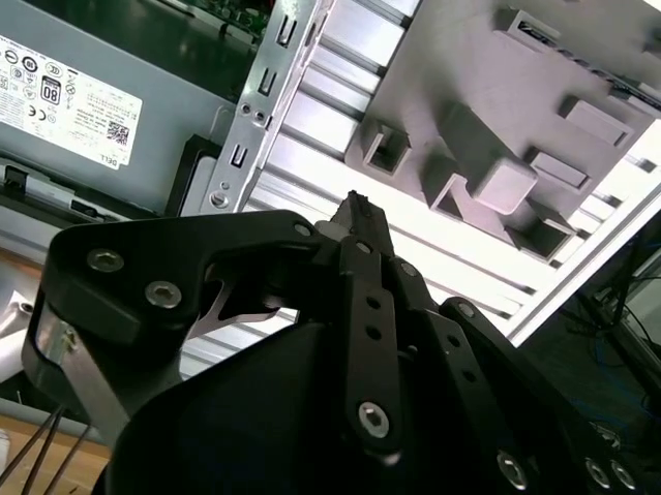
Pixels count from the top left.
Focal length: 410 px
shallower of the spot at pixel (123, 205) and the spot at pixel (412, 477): the spot at pixel (412, 477)
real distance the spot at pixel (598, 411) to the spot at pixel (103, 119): 2167 mm
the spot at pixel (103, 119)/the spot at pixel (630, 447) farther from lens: the spot at pixel (630, 447)
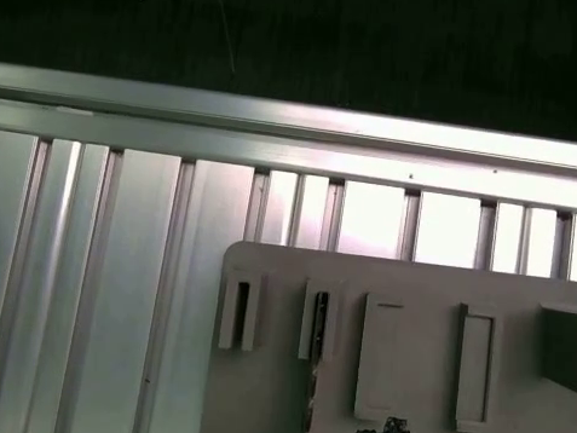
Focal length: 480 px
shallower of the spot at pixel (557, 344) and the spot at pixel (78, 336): the spot at pixel (557, 344)
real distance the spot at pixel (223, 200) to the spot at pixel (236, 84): 922 mm
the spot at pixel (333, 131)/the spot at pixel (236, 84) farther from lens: the spot at pixel (236, 84)
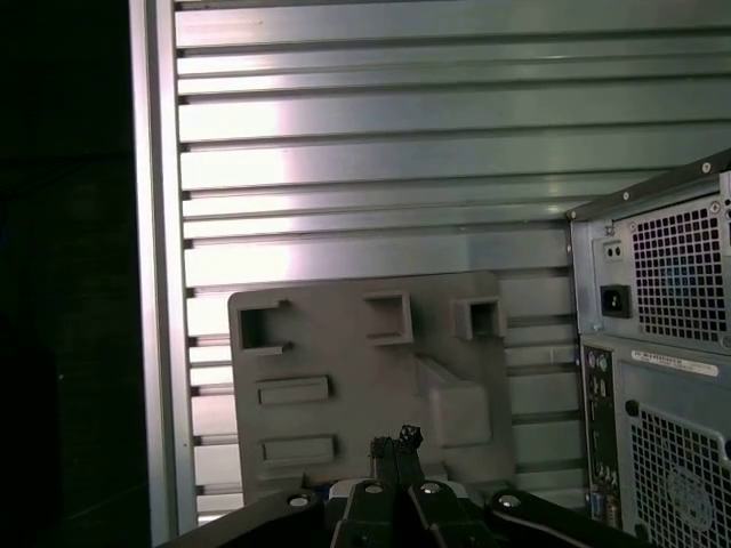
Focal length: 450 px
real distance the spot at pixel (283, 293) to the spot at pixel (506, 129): 230 mm
